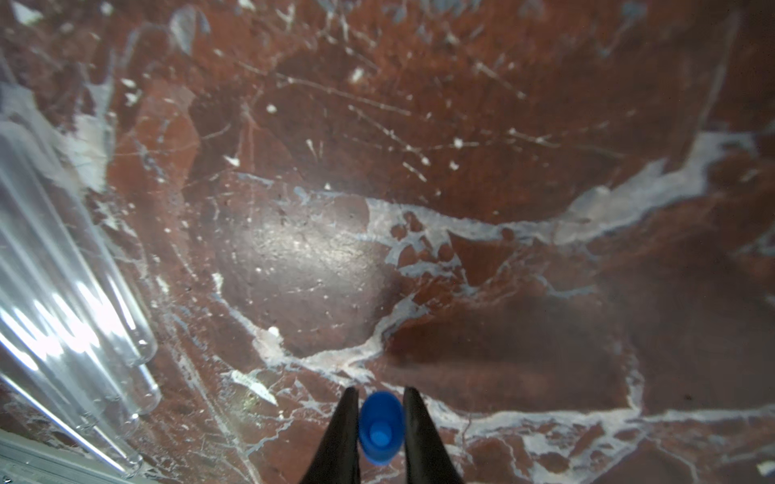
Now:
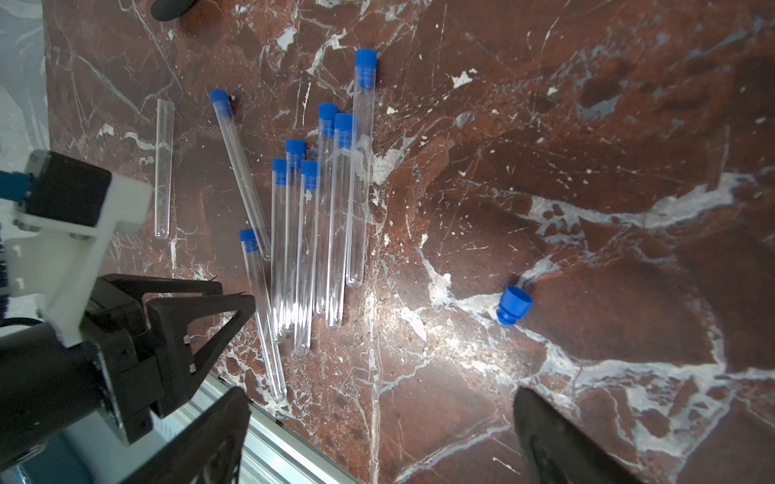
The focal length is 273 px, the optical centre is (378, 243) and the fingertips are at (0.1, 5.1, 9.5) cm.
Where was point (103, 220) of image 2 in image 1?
out of view
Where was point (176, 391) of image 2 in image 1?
out of view
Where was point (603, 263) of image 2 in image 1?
[491, 302]
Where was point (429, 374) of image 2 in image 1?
[295, 435]
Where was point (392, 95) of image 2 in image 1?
out of view
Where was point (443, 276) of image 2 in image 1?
[268, 330]
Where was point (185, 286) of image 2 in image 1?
out of view
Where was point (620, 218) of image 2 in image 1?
[515, 231]
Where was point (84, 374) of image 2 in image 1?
out of view
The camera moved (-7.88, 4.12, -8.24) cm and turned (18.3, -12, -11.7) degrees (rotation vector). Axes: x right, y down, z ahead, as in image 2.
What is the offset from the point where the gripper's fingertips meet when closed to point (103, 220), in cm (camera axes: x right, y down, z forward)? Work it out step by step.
Same point in image 1: out of view, so can't triangulate
Depth by eye: about 14.8 cm
Right of the camera = (x - centre x) * depth / focal length = (103 - 378) * 14.8 / 273 = -14.9 cm
Down from the camera = (y - centre y) * depth / focal length = (220 - 243) * 14.8 / 273 = -1.2 cm
Offset = (right, down, depth) - fingertips = (-14.9, -1.2, 14.8) - (0.1, 5.1, 9.5) = (-15.0, -6.3, 5.3) cm
Is that point where the fingertips would close? no
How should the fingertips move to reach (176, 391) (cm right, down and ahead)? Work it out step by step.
Same point in image 1: out of view, so can't triangulate
Depth by eye: about 17.3 cm
Right of the camera: about -12.8 cm
Down from the camera: about 8.8 cm
Offset = (right, down, depth) - fingertips = (-12.8, 8.8, 17.3) - (0.1, 5.1, 9.5) = (-12.9, 3.7, 7.8) cm
Is that point where the fingertips would close? no
